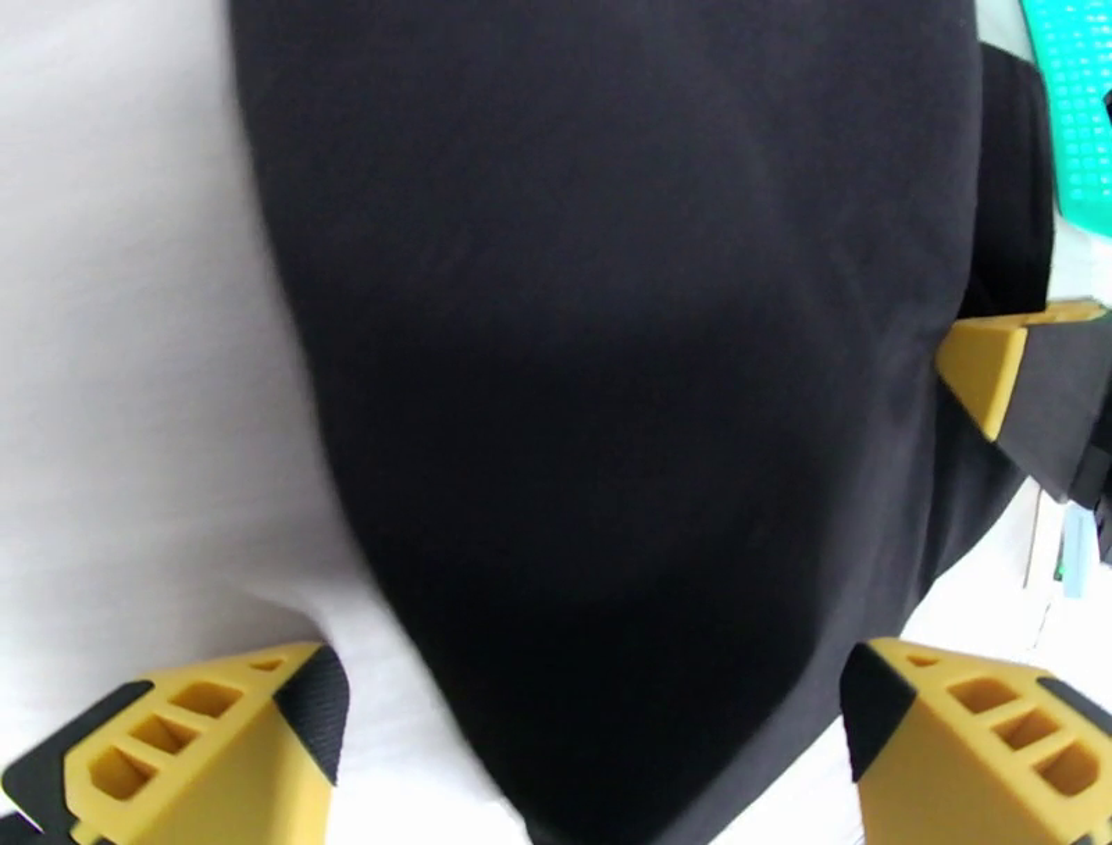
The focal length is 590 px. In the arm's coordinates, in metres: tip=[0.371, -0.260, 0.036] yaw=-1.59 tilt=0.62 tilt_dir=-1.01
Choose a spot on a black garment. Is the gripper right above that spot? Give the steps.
Black garment: pixel (623, 261)
Where the gripper would land: (543, 649)
Gap right in the image ≈ 0.013 m
Gap up in the image ≈ 0.071 m
Image right, in the arm's axes = (cos(yaw), sin(yaw)) = (cos(-1.59), sin(-1.59)) = (-0.019, -1.000)
Image up, in the arm's axes = (-sin(yaw), cos(yaw)) = (1.000, -0.019)
Move = gap right · image right + gap up · image up = 0.013 · (-0.019, -1.000) + 0.071 · (1.000, -0.019) = (0.071, -0.014) m
Target = tip + move = (0.371, -0.260) + (0.071, -0.014) = (0.442, -0.274) m
Length of the move = √(0.071² + (-0.014)²) = 0.072 m
Lined up (within 0.02 m)? 0.072 ≥ 0.02, so no
